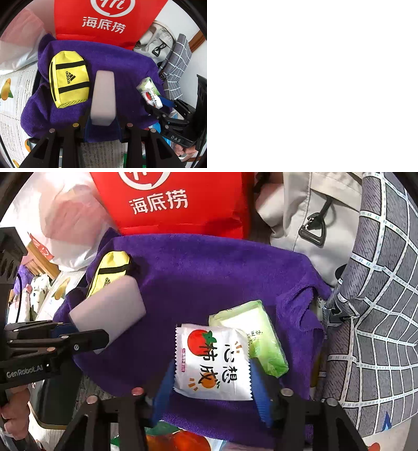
In terms of distance to the camera, which is greater: the spot at pixel (161, 111) or the purple towel located at (116, 62)?
the purple towel located at (116, 62)
Could you estimate how far the spot at pixel (94, 98) is from the camera?
0.101 meters
Which of the pale lilac block located at (103, 98) and the yellow pouch located at (68, 78) is the camera farther from?
the yellow pouch
Is the spot at pixel (109, 62) more distant from the camera than 0.4 meters? Reply YES or NO.
NO
How far into the scene is the spot at pixel (146, 126), counting from the camera?
0.139 meters
Depth of the spot at pixel (139, 27) from the viewer?
0.133 meters
